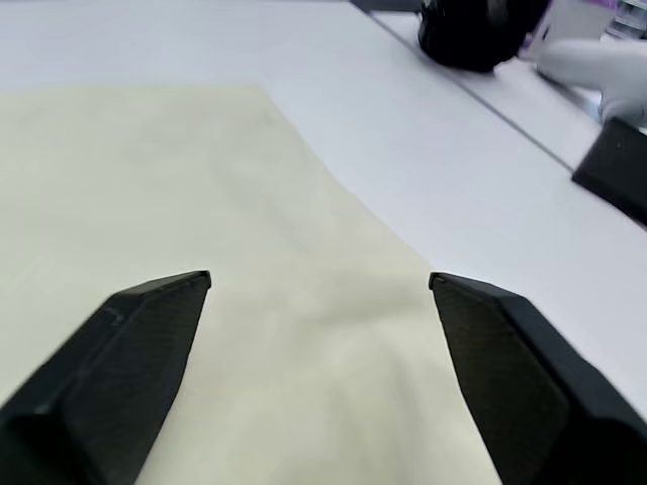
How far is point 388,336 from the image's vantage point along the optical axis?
12.0 cm

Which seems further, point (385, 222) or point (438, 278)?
point (385, 222)

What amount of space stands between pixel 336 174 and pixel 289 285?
3.27 inches

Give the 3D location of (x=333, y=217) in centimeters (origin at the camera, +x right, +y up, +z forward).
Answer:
(0.5, 2.1, 15.8)

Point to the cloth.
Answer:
(223, 191)

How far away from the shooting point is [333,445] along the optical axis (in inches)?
3.76

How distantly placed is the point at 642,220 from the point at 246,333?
0.27 m

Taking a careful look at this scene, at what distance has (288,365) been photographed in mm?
107

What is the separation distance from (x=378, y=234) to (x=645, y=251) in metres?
0.17

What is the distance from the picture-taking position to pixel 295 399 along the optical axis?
0.10m

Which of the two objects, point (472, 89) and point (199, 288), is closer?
point (199, 288)

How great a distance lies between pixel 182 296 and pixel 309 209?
9.0cm

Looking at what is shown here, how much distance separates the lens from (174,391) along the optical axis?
0.260 feet

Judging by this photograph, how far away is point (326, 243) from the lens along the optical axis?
14.6cm

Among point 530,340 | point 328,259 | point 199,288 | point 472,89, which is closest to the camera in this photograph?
point 530,340

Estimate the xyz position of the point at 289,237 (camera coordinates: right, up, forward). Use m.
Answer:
(-0.016, 0.010, 0.145)

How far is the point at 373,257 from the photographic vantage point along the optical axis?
14.5 cm

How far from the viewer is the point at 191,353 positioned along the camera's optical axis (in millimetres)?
103
